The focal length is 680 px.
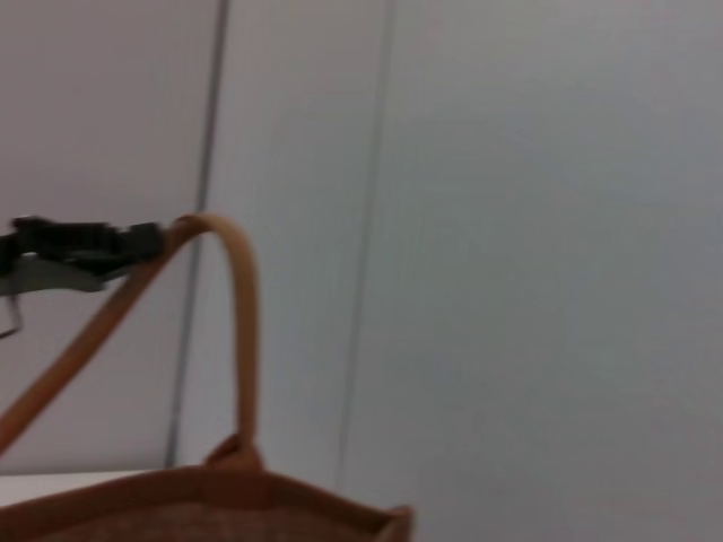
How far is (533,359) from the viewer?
1.755 feet

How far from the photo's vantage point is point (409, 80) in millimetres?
659

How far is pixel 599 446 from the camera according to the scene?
49.1 cm

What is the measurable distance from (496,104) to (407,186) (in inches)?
4.96

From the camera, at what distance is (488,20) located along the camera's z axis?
1.877 ft

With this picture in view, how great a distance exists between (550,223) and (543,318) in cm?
7.3

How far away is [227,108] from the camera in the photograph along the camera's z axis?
35.93 inches

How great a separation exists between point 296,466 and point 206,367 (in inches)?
9.55

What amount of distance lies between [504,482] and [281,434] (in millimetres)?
316

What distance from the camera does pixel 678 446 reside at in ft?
1.465

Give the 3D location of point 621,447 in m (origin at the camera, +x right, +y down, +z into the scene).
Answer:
(0.175, 0.121, 0.477)

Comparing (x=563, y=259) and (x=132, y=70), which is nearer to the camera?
(x=563, y=259)

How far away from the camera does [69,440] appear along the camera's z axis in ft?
2.953

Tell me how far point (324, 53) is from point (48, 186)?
35.8cm

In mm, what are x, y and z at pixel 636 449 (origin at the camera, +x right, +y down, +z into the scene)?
(182, 121, 469)

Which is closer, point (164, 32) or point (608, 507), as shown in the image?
point (608, 507)

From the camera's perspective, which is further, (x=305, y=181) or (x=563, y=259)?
(x=305, y=181)

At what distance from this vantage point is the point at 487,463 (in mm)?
567

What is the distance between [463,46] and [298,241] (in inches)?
11.68

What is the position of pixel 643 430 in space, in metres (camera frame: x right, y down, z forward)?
(0.185, 0.107, 0.465)

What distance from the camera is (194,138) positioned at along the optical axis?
3.039 ft
